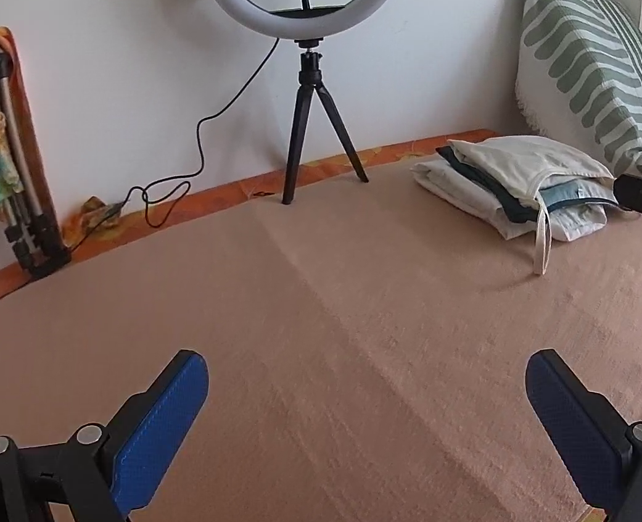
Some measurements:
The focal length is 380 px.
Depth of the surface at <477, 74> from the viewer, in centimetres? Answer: 70.0cm
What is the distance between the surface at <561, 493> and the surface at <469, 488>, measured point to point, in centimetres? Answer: 7.0cm
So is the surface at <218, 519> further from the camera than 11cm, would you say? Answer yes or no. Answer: Yes
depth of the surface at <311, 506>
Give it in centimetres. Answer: 21.1cm
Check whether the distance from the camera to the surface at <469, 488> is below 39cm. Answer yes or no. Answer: Yes
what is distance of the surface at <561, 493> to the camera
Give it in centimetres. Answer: 18.8cm
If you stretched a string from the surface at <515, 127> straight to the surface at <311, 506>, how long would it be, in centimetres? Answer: 94.9cm
